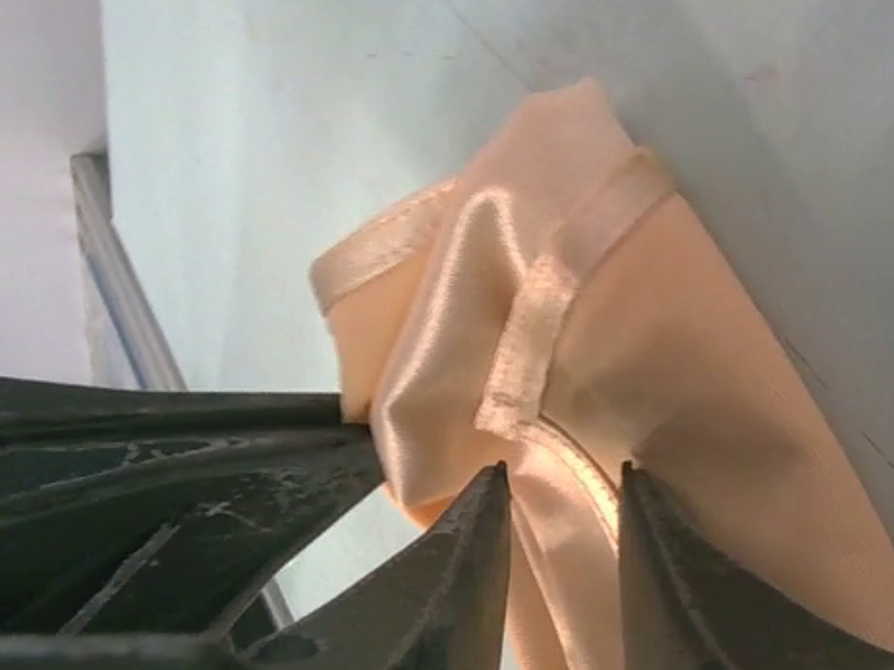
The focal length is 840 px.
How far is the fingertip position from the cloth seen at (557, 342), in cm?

2.9 centimetres

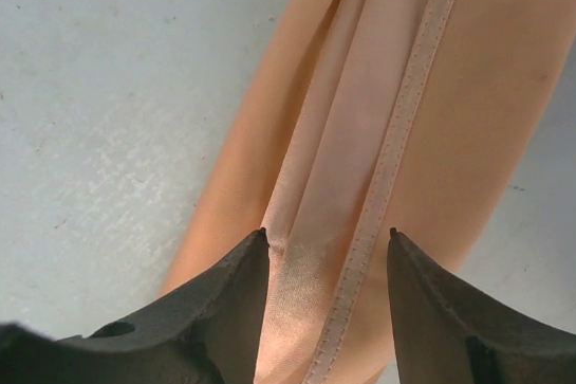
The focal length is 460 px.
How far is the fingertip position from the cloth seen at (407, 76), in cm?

5.9 centimetres

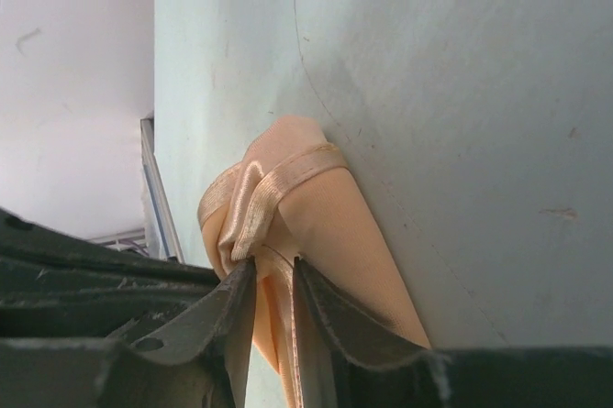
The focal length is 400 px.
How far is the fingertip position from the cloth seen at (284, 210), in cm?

3.7 centimetres

